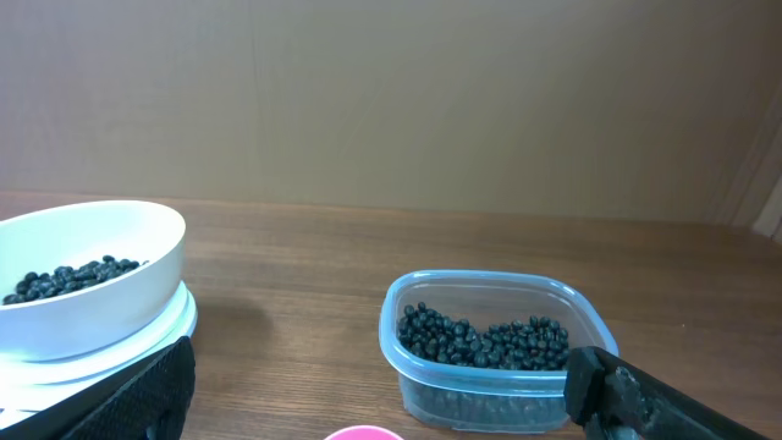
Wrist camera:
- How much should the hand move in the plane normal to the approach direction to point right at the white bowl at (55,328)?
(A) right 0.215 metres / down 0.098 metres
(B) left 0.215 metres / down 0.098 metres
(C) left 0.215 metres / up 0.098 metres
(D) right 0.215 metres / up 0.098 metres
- (B) left 0.215 metres / down 0.098 metres
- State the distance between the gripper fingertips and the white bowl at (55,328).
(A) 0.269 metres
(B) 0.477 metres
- (A) 0.269 metres
